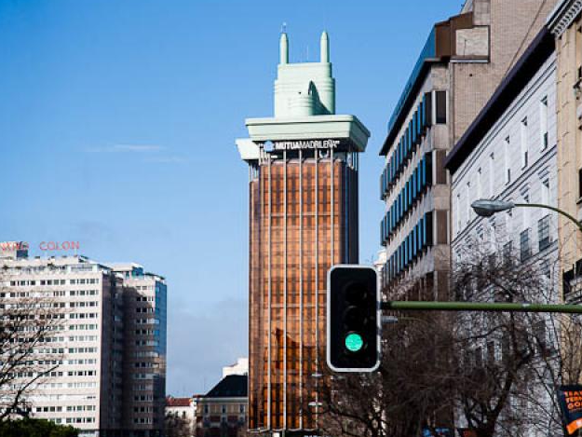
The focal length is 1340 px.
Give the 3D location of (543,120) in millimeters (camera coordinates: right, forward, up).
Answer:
(10019, 52938, 3883)

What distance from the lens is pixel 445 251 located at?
77.7m

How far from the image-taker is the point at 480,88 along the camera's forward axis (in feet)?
261

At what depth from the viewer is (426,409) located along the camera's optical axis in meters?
46.9

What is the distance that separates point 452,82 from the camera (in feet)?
259

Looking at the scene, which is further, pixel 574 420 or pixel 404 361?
pixel 404 361

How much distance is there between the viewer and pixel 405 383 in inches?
1750

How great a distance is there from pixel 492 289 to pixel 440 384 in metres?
4.54

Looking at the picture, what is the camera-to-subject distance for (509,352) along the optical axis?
40.3 m

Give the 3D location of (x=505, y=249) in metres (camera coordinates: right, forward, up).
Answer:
(7.52, 46.83, -1.08)

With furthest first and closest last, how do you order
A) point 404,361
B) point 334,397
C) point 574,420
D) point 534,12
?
point 534,12
point 334,397
point 404,361
point 574,420

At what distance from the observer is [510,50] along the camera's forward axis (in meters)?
78.0

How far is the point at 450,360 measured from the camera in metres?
43.5

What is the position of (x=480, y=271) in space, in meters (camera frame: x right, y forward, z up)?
(5.86, 41.40, -1.65)

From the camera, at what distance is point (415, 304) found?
1684 centimetres

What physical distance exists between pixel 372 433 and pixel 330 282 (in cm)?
4189

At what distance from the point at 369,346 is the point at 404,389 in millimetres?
31172

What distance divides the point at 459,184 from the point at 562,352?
123ft

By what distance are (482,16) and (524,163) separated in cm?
2463

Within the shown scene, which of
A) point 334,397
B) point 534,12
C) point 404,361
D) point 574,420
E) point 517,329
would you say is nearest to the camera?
point 574,420

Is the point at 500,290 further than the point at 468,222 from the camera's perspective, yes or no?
No

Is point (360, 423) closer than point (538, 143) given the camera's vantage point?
No

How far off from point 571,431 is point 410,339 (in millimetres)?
21667
